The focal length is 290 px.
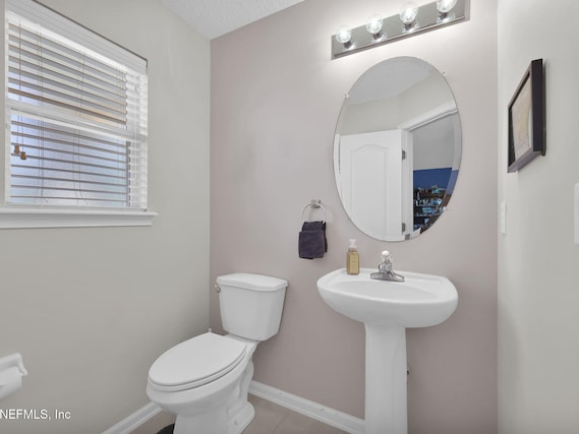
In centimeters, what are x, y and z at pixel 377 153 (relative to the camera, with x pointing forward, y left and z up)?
(157, -47, 34)

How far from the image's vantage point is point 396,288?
1353 mm

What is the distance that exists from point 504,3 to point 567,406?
1.39 m

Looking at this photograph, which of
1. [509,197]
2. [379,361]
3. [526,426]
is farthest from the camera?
[379,361]

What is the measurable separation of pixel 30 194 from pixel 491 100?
2.07m

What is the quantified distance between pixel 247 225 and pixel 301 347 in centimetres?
83

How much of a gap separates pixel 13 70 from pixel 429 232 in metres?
1.97

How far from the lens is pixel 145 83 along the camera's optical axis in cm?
167

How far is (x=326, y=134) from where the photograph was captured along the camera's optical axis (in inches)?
65.7

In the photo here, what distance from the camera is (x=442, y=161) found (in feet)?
4.62

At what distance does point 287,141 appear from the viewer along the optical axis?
5.86 feet

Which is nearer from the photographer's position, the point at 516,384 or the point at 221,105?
the point at 516,384

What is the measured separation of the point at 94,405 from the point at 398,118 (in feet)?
6.92

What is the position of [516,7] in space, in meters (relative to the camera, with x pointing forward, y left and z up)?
(0.98, -0.75, 0.70)

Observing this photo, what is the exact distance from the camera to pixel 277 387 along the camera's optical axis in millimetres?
1840

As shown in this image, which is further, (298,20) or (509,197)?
(298,20)

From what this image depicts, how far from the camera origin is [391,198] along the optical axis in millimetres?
1524

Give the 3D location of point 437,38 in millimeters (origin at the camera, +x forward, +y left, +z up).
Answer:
(1406, -709, 862)

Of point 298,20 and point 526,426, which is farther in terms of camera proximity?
point 298,20

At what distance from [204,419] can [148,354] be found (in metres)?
0.58

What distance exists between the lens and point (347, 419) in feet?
5.23

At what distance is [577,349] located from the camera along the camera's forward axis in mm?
523

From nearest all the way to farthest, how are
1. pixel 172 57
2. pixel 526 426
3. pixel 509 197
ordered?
pixel 526 426
pixel 509 197
pixel 172 57
